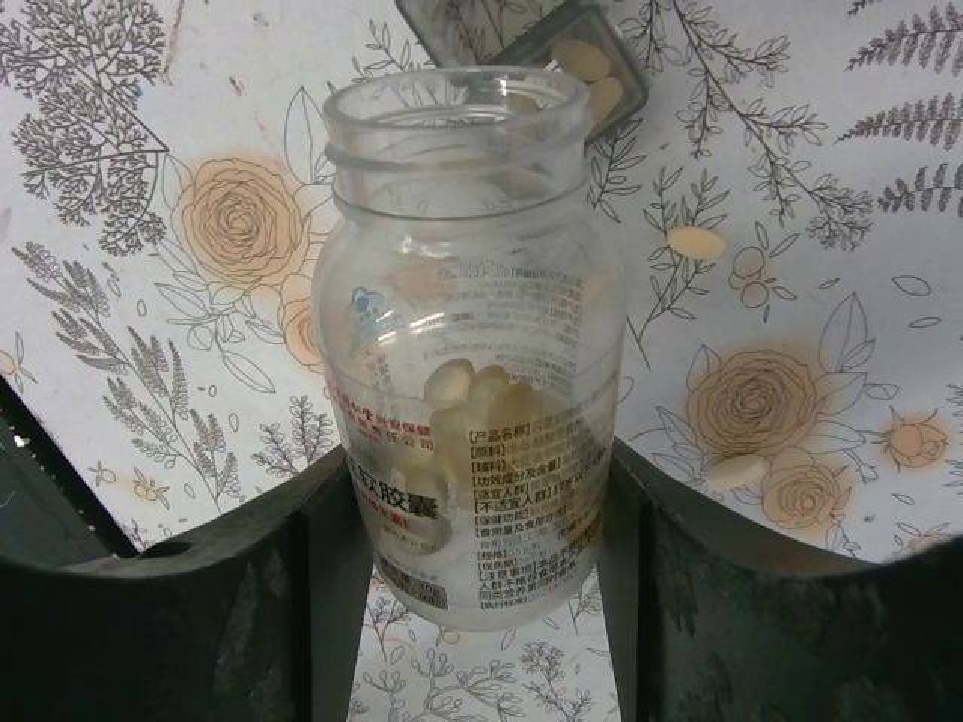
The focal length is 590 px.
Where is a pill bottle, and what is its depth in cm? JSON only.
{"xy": [470, 297], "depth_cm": 7.5}
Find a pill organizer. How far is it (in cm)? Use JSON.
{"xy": [574, 38], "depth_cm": 13.6}
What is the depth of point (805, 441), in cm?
19.7
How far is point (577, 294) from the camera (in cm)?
8.2
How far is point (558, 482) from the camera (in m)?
0.092
